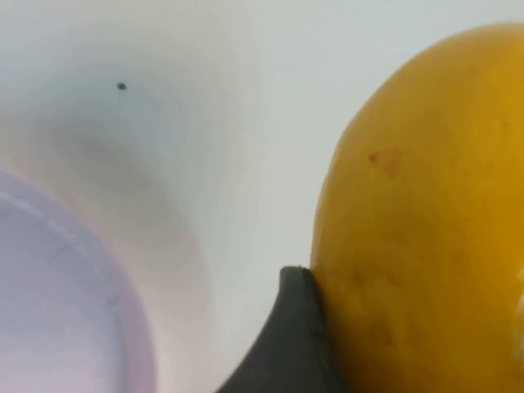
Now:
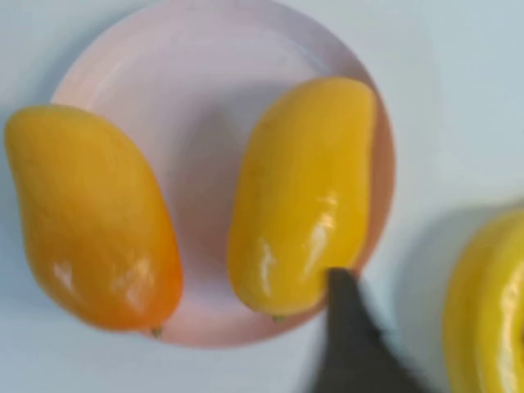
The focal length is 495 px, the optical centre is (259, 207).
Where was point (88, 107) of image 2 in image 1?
out of view
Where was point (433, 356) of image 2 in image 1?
out of view
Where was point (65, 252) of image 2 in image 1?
out of view
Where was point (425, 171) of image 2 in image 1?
[204, 333]
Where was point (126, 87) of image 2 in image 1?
out of view
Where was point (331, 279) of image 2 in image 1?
on the gripper
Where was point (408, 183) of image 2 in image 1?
[184, 350]
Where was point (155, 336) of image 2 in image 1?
out of view
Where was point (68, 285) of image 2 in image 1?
out of view
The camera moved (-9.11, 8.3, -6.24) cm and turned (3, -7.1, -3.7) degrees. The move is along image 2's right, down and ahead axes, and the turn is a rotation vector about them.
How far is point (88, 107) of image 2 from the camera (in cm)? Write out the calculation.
In image 1: out of view, so can't triangulate
Depth ≈ 27.9 cm
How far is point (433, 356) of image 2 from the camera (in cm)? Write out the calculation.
In image 1: out of view, so can't triangulate
Depth ≈ 26.7 cm
